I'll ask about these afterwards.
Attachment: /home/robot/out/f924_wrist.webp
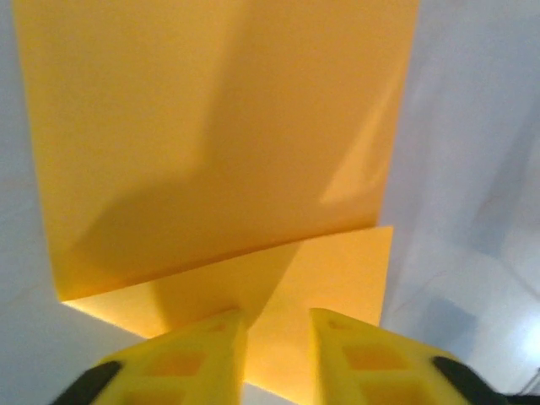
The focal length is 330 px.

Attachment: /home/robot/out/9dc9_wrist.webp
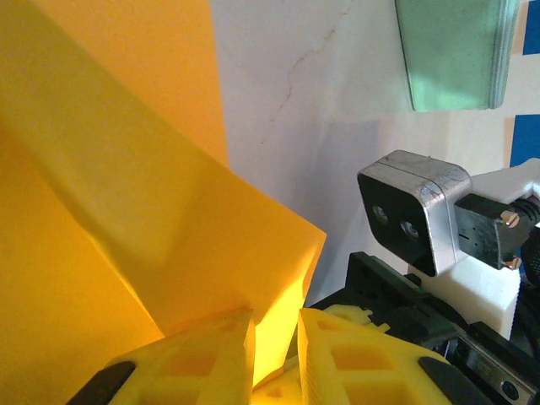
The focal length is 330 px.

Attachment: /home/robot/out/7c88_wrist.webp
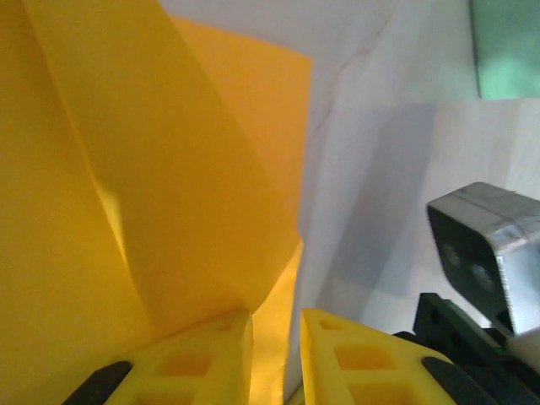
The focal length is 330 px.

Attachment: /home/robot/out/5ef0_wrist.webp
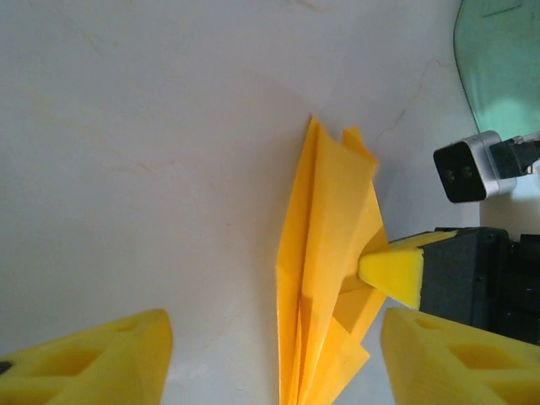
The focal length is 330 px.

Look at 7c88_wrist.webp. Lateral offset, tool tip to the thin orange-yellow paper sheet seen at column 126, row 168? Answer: left: 3.0 cm
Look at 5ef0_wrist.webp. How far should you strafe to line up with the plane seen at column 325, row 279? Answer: right: 2.8 cm
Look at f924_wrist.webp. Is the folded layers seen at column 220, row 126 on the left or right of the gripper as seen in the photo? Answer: left
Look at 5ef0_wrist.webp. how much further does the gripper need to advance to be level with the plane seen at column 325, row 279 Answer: around 7.6 cm
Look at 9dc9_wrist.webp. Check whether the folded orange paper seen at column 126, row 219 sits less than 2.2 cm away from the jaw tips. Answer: nope
